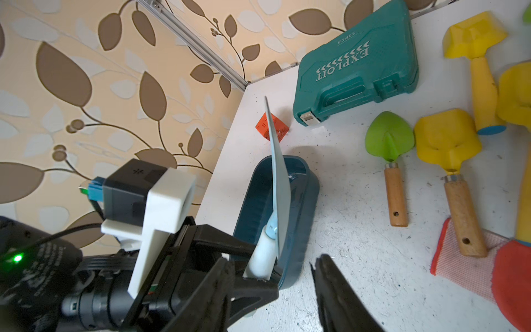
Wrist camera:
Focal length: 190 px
For alignment with the shovel @ [448, 143], would you move the gripper left or right?
[A] left [B] right
=> B
Should the jaws be shifted right to match up with the wooden handle @ [469, 234]?
[A] Yes [B] No
=> A
